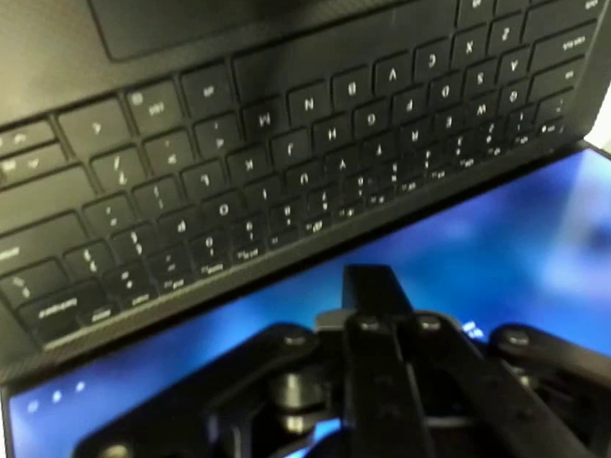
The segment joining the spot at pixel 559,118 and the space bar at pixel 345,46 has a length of 15.5 cm.
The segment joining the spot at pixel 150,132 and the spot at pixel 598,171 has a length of 24.7 cm.
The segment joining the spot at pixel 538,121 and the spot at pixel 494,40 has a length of 7.2 cm.
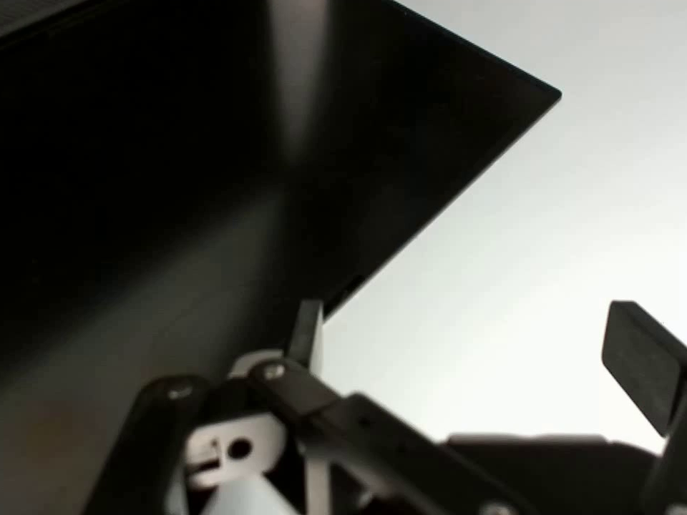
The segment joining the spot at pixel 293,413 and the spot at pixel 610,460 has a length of 5.7 cm.
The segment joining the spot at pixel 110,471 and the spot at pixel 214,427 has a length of 2.5 cm.
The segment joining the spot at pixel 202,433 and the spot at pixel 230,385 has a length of 1.5 cm.
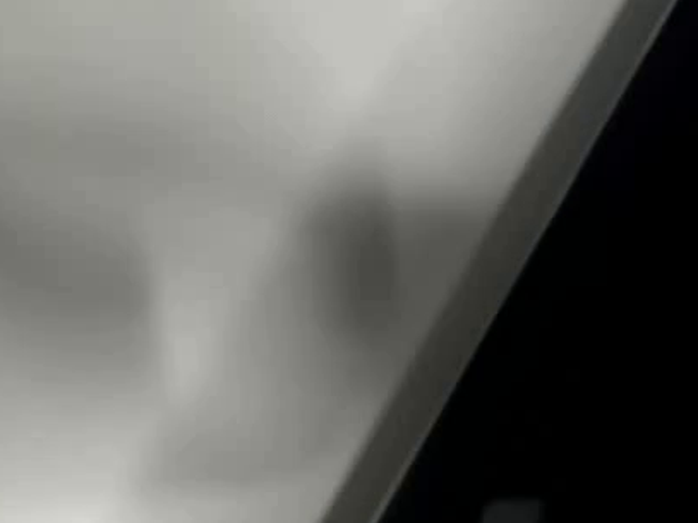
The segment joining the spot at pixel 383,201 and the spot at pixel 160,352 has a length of 4.2 cm.
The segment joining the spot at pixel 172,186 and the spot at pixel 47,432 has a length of 3.7 cm.
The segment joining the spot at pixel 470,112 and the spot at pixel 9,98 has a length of 7.2 cm.
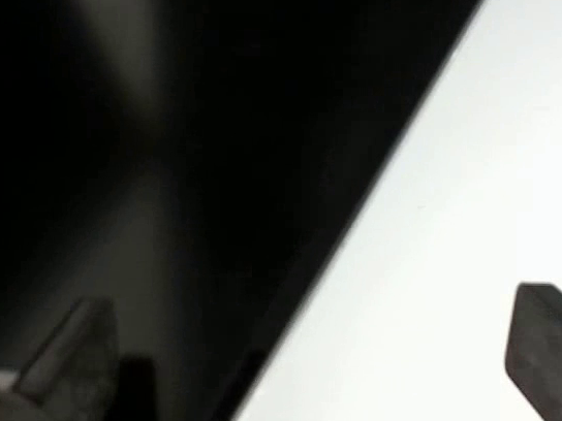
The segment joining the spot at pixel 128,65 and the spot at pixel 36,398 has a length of 13.8 cm.
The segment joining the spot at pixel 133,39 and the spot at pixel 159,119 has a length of 3.1 cm.
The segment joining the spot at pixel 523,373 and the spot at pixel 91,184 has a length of 11.6 cm.
